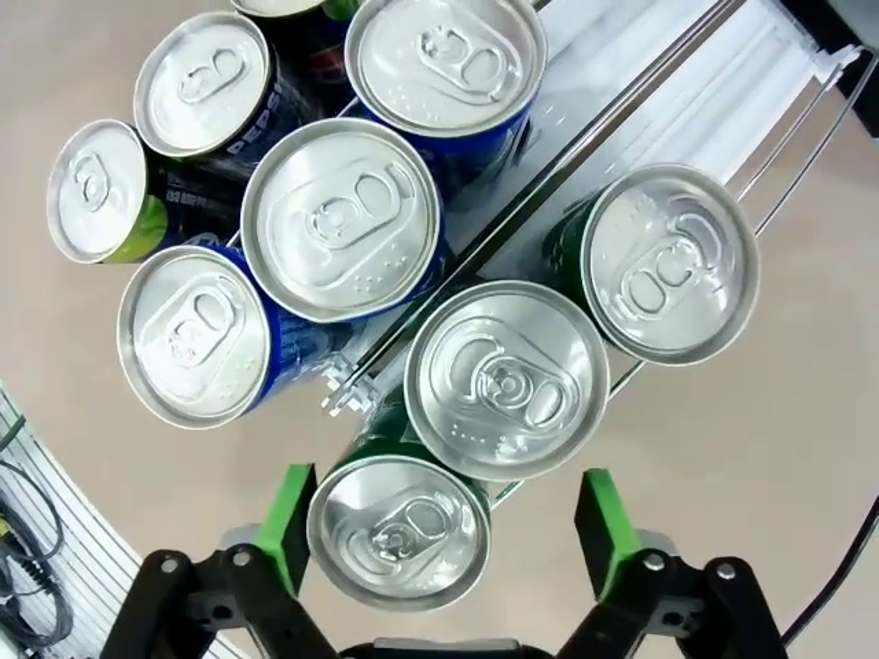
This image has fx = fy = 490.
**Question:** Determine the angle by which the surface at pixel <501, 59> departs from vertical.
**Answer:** Approximately 88°.

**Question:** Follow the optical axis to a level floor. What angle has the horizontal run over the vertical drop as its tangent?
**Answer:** Approximately 8°.

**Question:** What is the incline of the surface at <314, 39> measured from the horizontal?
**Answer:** Approximately 85°.

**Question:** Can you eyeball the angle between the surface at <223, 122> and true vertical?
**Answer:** Approximately 88°.

